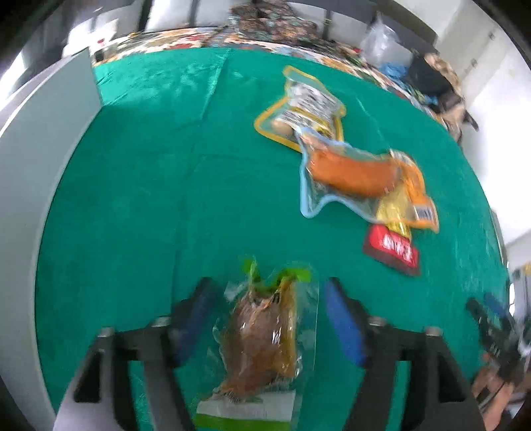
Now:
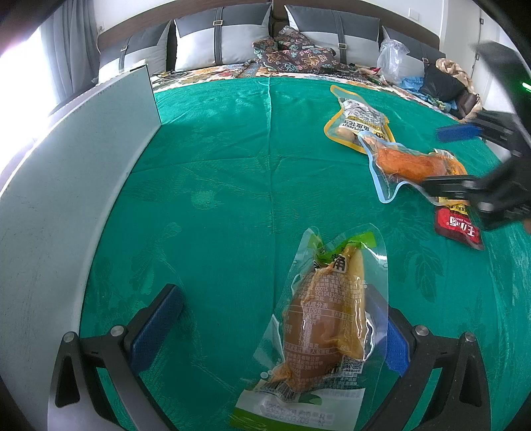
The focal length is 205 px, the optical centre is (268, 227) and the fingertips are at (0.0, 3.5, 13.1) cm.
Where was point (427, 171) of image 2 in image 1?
[370, 181]
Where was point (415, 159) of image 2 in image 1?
[357, 167]
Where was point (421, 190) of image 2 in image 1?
[353, 206]
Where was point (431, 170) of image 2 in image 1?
[375, 180]
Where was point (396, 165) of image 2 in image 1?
[329, 173]
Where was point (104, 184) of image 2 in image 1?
[41, 187]
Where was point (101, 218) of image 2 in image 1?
[40, 223]
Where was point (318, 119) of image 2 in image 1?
[261, 105]
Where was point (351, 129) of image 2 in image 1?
[290, 123]
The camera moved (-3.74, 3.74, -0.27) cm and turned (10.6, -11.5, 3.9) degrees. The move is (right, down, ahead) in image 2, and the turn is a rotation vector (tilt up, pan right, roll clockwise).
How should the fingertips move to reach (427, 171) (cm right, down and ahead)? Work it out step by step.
In image 1: (370, 181)
Lens distortion: too large to triangulate
Depth ≈ 14.9 cm
Right of the camera ≈ 15.6 cm
Down from the camera ≈ -5.5 cm
Offset = (right, down, depth) − fingertips = (15.6, -5.5, 14.9) − (0.0, 3.5, 13.1) = (15.6, -9.0, 1.8) cm
If I closed now, would that point be between the fingertips? no
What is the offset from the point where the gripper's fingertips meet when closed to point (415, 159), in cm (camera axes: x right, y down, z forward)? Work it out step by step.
In image 1: (357, 167)
Lens distortion: too large to triangulate
Depth ≈ 15.8 cm
Right of the camera ≈ 14.8 cm
Down from the camera ≈ -6.8 cm
Offset = (right, down, depth) − fingertips = (14.8, -6.8, 15.8) − (0.0, 3.5, 13.1) = (14.8, -10.3, 2.7) cm
If I closed now, would that point be between the fingertips? no
